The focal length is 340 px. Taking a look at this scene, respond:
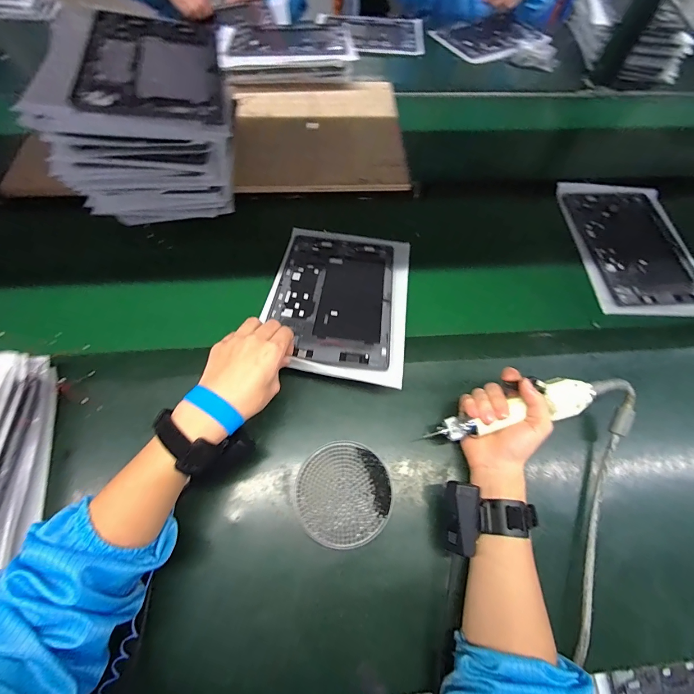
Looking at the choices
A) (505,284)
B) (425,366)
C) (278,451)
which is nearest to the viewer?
(278,451)

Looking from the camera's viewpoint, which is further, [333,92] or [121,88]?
[333,92]

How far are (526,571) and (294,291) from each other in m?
0.432

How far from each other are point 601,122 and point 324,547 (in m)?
1.110

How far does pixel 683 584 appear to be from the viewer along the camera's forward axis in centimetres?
38.4

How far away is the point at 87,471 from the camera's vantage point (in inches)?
16.56

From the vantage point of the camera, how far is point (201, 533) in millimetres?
386

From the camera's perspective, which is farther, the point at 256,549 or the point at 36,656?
the point at 256,549

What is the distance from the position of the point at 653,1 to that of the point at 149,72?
93.0 cm

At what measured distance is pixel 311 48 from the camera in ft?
2.541

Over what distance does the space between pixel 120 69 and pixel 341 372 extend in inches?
20.04

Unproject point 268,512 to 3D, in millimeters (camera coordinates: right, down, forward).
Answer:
(-91, 193, 401)

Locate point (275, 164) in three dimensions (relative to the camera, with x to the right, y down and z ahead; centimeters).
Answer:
(-14.2, -36.3, 68.7)

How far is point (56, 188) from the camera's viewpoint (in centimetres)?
57.1

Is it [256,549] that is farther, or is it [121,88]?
[121,88]

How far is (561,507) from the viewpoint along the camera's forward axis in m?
0.426

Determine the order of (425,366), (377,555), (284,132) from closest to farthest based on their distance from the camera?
(377,555) < (425,366) < (284,132)

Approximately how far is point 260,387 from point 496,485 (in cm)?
27.9

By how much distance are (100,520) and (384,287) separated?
1.390 feet

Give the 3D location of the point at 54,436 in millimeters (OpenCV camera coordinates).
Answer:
(-354, 108, 417)

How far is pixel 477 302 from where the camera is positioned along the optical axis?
1.847 ft

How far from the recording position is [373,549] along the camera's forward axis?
0.391 meters

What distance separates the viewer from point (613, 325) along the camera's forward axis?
1.721 ft
